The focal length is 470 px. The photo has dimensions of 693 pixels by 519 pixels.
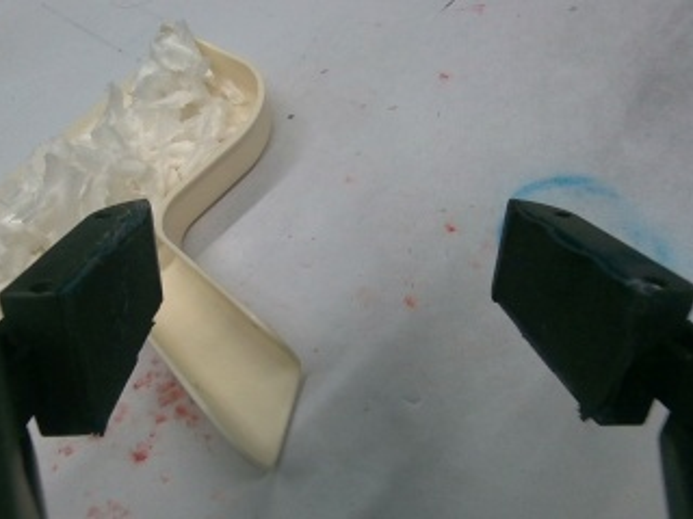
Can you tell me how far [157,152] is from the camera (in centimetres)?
17.4

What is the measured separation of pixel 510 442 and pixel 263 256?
0.093 m

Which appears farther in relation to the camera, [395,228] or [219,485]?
[395,228]

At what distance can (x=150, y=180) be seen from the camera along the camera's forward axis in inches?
6.49

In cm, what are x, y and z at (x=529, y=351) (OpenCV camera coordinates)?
(5.0, 2.5, 13.3)

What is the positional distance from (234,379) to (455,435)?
2.56 inches

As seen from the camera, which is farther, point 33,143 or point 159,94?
point 33,143

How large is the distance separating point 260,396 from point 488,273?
0.077m

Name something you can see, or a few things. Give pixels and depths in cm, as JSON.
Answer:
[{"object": "handle", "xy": [217, 334], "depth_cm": 14.9}]

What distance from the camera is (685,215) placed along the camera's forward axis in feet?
0.479

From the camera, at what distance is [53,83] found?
0.239 metres

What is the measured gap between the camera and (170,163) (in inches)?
6.75

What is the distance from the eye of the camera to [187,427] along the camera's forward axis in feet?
0.445

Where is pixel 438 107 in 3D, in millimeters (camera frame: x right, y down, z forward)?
(35, -58, 183)

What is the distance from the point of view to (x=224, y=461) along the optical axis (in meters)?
0.130

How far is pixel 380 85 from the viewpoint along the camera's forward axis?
19.5 cm

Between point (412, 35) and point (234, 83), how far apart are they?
0.262ft

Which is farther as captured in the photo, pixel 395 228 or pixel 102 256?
pixel 395 228
